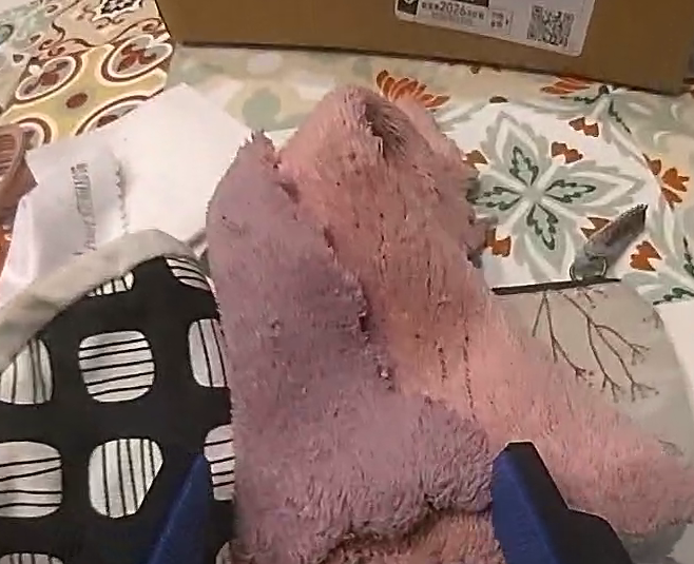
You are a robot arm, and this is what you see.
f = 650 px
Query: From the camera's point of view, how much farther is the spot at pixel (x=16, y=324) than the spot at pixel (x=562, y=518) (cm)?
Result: 3.7 cm
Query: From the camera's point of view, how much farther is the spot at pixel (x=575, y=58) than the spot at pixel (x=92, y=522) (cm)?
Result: 10.6 cm
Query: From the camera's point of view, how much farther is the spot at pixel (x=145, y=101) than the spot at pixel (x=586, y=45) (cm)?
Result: 4.3 cm
